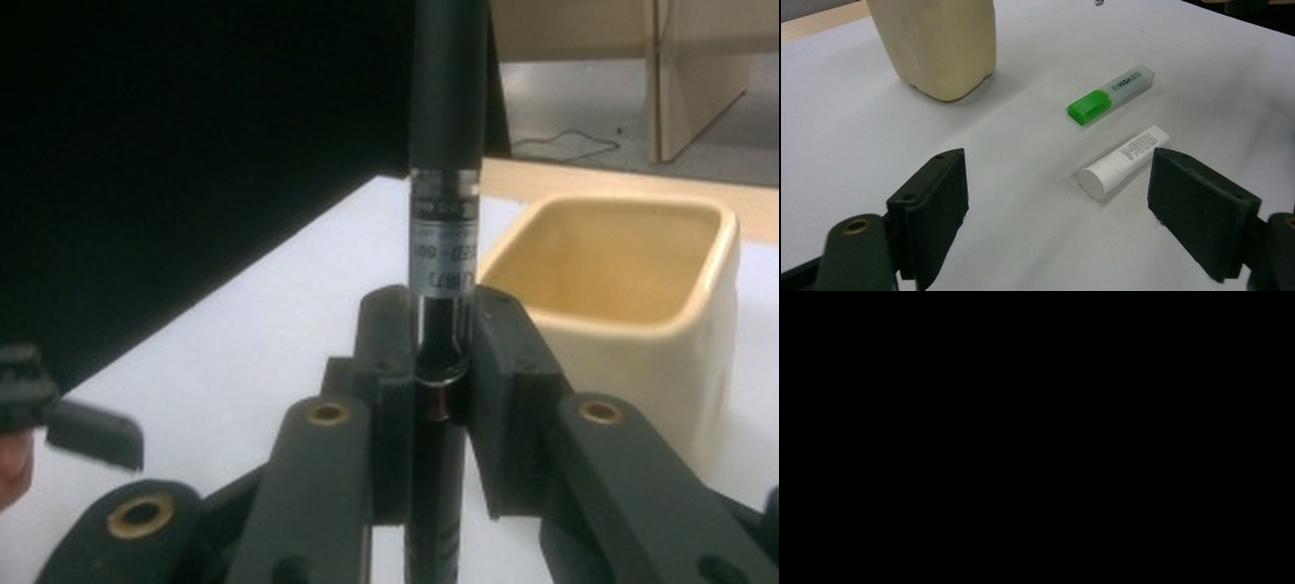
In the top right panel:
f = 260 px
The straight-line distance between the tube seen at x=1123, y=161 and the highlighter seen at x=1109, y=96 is 8.8 centimeters.
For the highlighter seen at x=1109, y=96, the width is 2.7 centimeters.
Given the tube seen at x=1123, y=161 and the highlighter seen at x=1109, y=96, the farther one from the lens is the highlighter.
